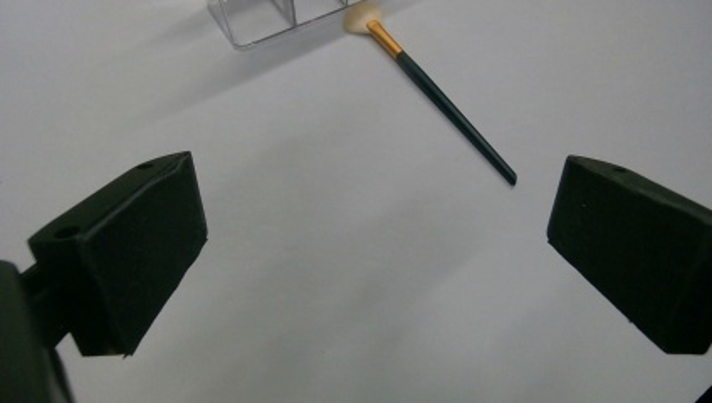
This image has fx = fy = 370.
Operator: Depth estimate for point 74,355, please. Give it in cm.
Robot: It's 15 cm away.
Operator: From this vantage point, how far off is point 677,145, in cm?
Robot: It's about 21 cm away.
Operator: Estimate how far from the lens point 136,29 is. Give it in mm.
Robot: Estimated at 248 mm.
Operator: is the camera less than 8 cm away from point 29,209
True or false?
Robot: false
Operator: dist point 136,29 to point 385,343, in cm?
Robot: Around 26 cm.
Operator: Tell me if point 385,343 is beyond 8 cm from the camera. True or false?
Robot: true
